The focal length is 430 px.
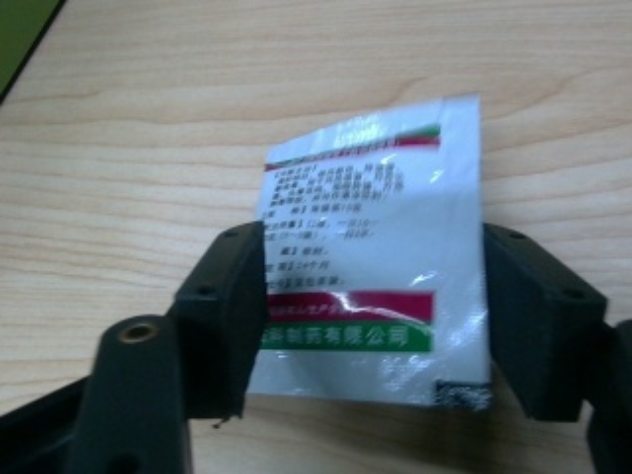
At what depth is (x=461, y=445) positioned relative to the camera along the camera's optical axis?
10.0cm

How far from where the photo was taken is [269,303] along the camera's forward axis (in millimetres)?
97

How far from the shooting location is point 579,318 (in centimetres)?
6.5

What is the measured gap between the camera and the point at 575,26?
0.151 metres

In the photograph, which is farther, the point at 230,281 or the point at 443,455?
the point at 443,455

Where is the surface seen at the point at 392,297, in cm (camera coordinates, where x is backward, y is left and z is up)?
(-9.1, -1.6, -1.3)

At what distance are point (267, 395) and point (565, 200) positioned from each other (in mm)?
101

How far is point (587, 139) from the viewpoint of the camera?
0.426 feet

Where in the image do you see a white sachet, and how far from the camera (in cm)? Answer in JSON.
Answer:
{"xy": [372, 237], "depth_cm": 9.5}

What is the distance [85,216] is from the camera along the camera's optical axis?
0.155 m

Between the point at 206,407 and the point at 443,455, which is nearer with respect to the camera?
the point at 206,407

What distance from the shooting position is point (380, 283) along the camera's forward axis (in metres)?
0.090

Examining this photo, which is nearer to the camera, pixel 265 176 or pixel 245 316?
pixel 245 316

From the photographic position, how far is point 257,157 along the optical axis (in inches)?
5.98

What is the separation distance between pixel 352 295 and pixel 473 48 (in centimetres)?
11.5

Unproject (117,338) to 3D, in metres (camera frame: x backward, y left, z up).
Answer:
(-0.064, 0.030, -0.015)

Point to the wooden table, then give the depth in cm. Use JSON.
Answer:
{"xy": [105, 198], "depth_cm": 15.7}

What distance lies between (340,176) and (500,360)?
0.209 feet

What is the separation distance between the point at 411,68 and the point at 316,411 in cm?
12.2
